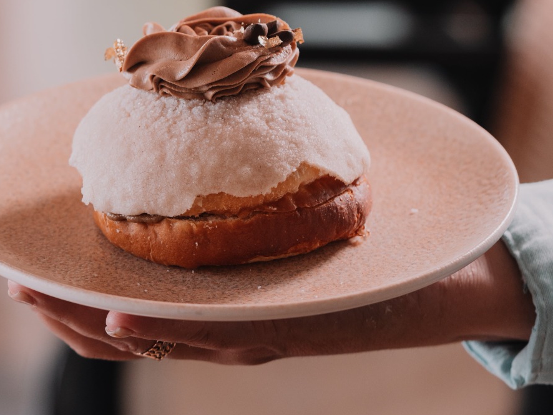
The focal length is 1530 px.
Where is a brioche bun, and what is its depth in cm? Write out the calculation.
Position in the image: (248, 224)
Opposite edges: (113, 244), (369, 206)
Span in the image = √((369 − 113)² + (244 − 206)²) = 259 px
Physical span ≈ 9.1 cm
Distance = focal length × physical span / span in the image = 1530 × 9.1 / 259 = 53.8 cm
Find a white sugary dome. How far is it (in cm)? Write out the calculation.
Position in the image: (208, 146)
Opposite edges: (70, 160), (356, 130)
Span in the image = √((356 − 70)² + (160 − 130)²) = 288 px
Physical span ≈ 10.2 cm
Distance = focal length × physical span / span in the image = 1530 × 10.2 / 288 = 54.2 cm
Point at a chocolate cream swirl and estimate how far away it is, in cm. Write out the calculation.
Position in the image: (211, 57)
Opposite edges: (123, 64), (298, 48)
Span in the image = √((298 − 123)² + (64 − 48)²) = 176 px
Physical span ≈ 6.2 cm
Distance = focal length × physical span / span in the image = 1530 × 6.2 / 176 = 53.9 cm
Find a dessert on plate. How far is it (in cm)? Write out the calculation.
Position in the image: (220, 147)
Opposite edges: (85, 114), (367, 183)
Span in the image = √((367 − 85)² + (183 − 114)²) = 290 px
Physical span ≈ 10.3 cm
Distance = focal length × physical span / span in the image = 1530 × 10.3 / 290 = 54.3 cm
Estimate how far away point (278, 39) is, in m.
0.553
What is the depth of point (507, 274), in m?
0.613
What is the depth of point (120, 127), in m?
0.547
